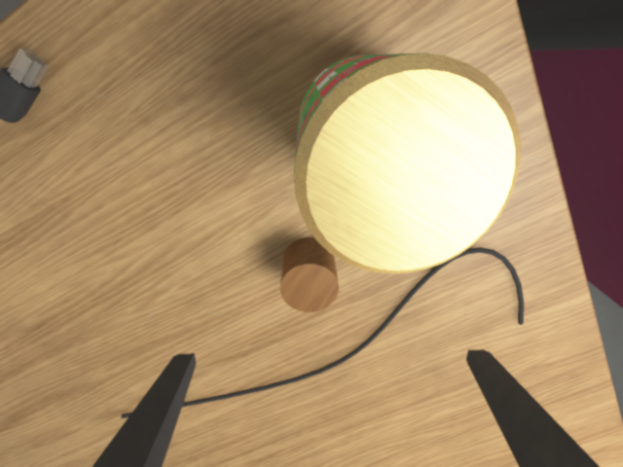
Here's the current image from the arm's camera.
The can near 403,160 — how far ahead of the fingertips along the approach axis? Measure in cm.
about 3.5 centimeters
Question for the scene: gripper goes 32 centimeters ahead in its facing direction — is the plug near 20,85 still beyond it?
no
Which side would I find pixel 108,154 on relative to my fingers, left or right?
left
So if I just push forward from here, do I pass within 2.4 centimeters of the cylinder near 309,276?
no
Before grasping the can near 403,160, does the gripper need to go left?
no
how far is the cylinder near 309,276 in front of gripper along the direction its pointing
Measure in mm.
about 113 millimeters
